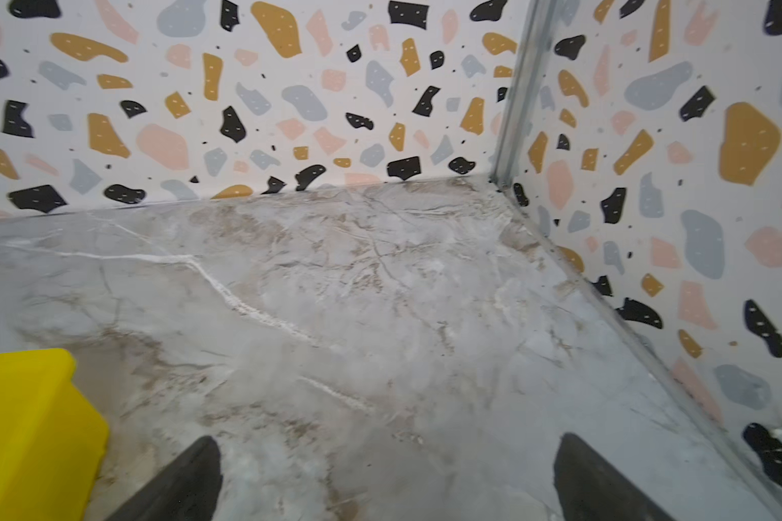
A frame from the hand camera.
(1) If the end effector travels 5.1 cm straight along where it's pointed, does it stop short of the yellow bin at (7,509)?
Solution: No
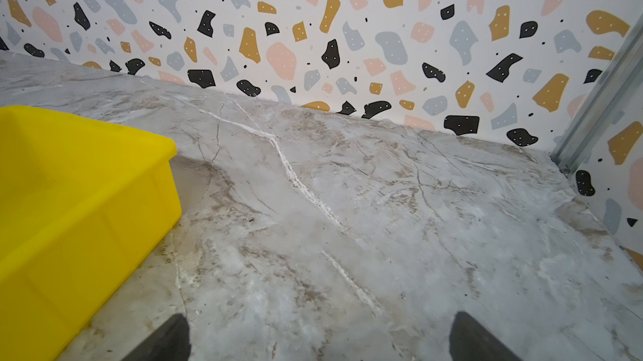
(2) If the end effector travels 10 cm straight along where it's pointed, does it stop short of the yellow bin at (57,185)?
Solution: Yes
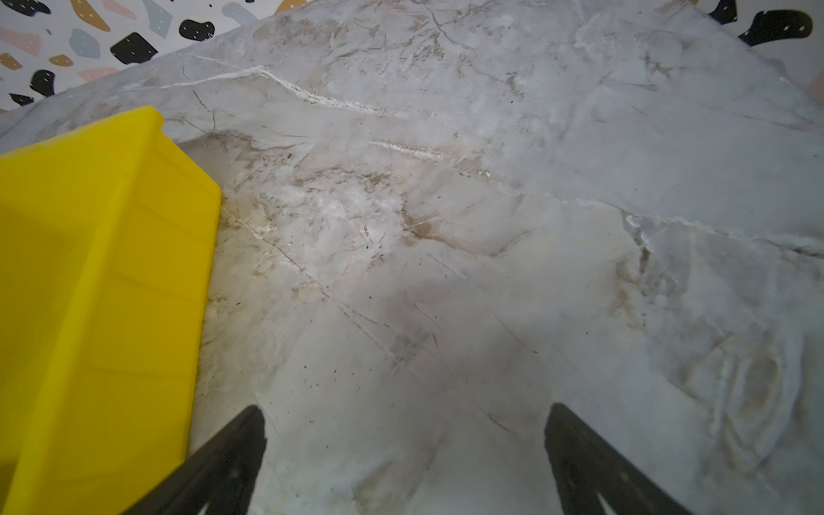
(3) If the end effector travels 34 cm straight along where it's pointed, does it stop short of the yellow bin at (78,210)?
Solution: No
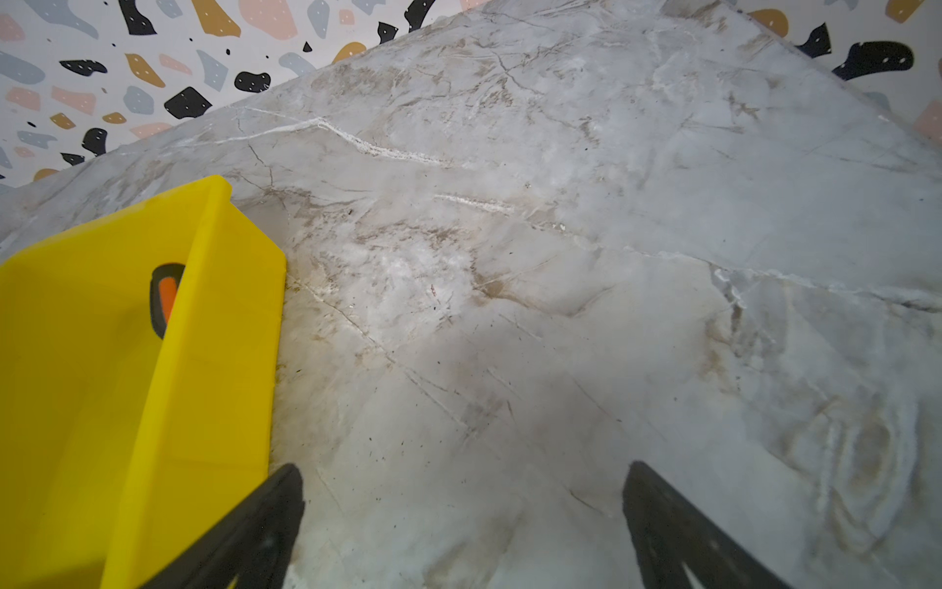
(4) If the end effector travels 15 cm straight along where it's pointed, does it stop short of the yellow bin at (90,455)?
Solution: No
